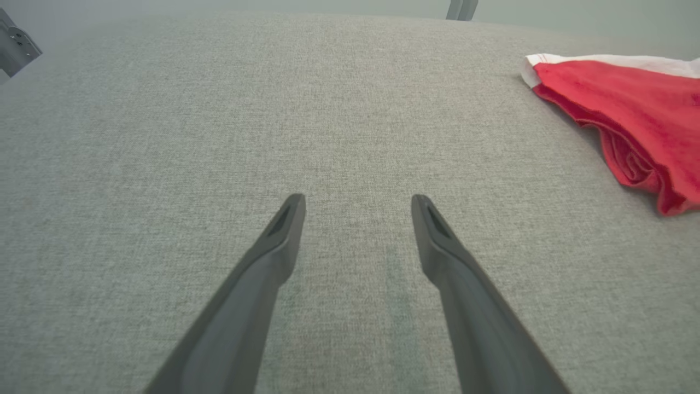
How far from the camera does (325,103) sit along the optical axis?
189 mm

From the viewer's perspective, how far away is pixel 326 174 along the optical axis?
0.510ft

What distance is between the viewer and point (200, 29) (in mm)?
243

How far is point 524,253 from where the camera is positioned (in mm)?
137

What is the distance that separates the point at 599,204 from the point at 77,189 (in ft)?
0.999

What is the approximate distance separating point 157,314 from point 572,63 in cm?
32.9

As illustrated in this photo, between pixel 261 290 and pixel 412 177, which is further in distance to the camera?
pixel 412 177

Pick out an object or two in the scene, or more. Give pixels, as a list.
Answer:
- grey metal bracket (14, 44)

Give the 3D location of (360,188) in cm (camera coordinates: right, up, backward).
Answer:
(0.5, 0.1, -15.1)

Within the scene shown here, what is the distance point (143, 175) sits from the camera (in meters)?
0.148

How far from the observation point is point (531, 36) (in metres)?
0.278

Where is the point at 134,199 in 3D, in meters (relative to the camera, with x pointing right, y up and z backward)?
(-0.117, -0.005, -0.140)

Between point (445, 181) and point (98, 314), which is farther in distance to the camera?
point (445, 181)

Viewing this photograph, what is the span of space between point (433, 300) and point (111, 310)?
0.143 meters

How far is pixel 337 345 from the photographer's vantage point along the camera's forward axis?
11.1 centimetres

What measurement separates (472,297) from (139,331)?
13.1 centimetres

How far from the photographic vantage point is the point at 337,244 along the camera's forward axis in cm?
13.3
